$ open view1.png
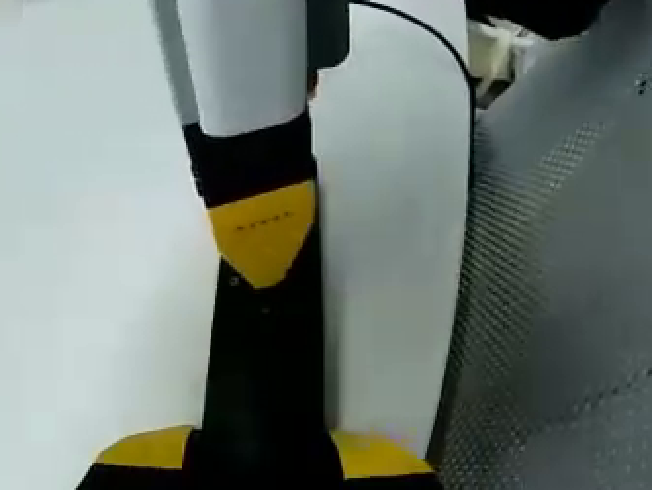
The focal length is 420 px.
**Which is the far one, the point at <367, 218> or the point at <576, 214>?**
The point at <367, 218> is further.

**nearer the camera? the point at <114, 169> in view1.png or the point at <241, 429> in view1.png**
Pretty sure it's the point at <241, 429> in view1.png.

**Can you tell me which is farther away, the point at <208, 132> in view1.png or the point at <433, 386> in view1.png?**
The point at <433, 386> in view1.png is the more distant one.

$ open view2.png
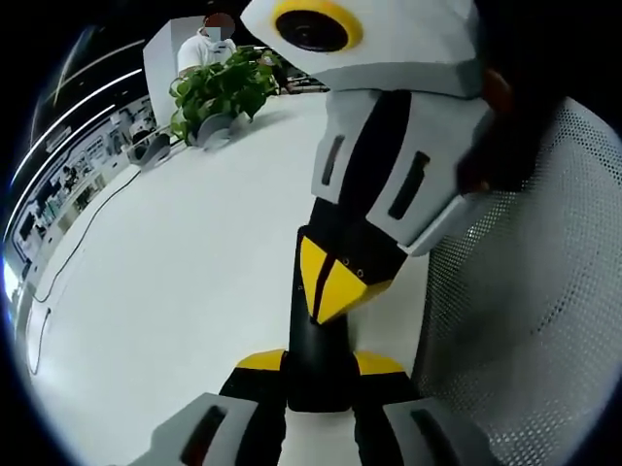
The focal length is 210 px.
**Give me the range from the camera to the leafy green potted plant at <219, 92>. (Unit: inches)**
I'd estimate 14.9in.

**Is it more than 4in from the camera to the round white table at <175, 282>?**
Yes.

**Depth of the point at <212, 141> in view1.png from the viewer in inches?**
Around 2.9in.

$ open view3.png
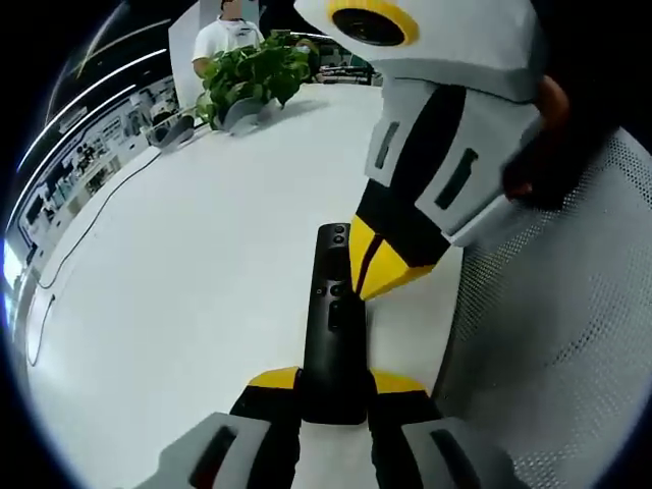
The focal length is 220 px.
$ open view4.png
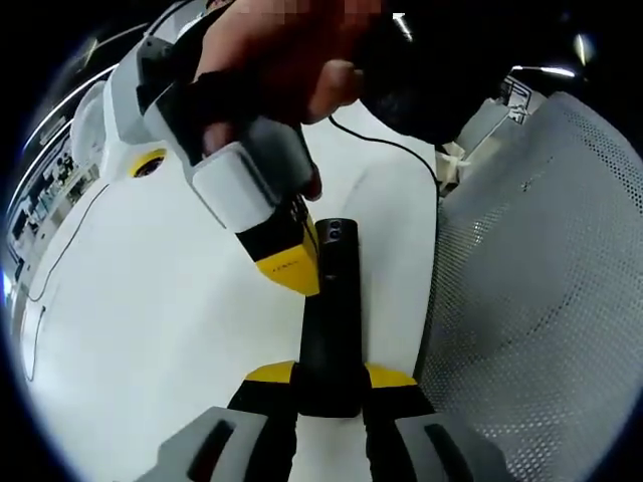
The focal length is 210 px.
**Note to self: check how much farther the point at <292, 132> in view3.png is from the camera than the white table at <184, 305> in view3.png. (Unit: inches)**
The point at <292, 132> in view3.png is 9.0in farther back.

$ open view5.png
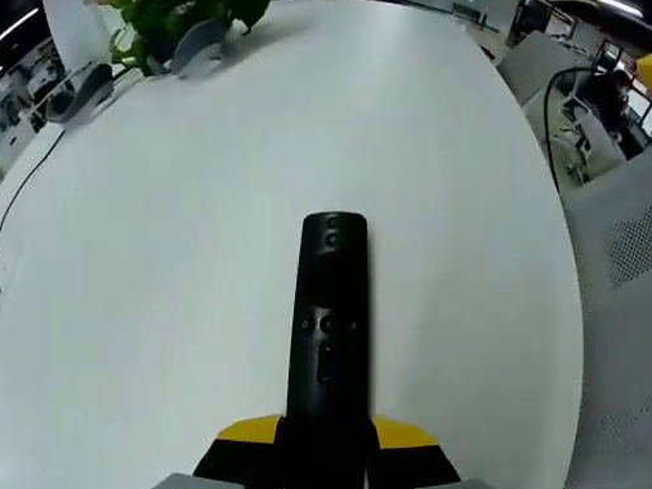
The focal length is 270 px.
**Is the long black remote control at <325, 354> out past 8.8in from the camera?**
No.

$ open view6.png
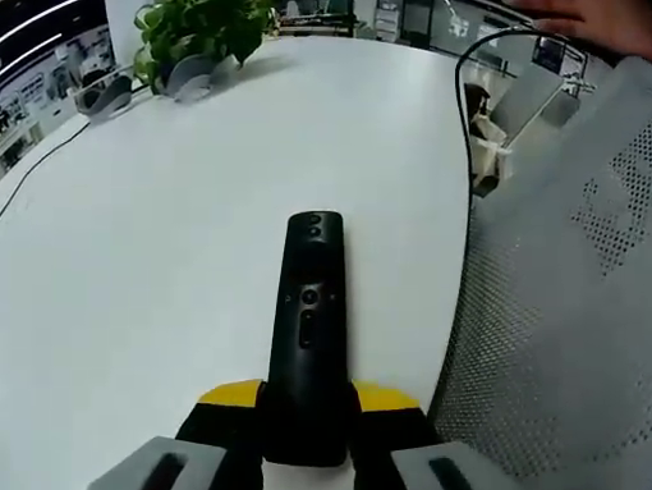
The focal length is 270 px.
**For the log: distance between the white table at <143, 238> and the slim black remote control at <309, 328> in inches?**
Roughly 6.4in.

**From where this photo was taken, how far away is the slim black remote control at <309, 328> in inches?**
The depth is 4.5in.

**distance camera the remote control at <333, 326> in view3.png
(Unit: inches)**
Roughly 4.7in.

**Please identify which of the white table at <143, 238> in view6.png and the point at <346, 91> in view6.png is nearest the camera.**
Looks like the white table at <143, 238> in view6.png.

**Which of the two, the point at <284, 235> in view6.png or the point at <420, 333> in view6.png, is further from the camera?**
The point at <284, 235> in view6.png is the farther one.

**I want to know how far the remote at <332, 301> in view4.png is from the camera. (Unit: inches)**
Looks like 5.4in.

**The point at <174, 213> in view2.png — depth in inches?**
About 9.7in from the camera.

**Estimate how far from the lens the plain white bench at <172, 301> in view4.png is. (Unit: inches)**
Its depth is about 5.7in.

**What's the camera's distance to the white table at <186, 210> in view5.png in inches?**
That's 7.1in.

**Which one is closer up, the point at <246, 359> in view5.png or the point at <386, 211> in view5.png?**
The point at <246, 359> in view5.png is nearer.

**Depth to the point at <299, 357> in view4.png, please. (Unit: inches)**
4.8in.

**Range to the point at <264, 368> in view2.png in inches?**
About 3.2in.

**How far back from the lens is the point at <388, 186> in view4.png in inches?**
Looks like 9.4in.

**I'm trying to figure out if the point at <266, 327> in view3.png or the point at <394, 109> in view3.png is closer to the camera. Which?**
That's the point at <394, 109> in view3.png.

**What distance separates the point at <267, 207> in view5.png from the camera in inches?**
I'd estimate 7.0in.

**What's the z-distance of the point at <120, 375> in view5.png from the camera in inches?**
It's roughly 4.6in from the lens.

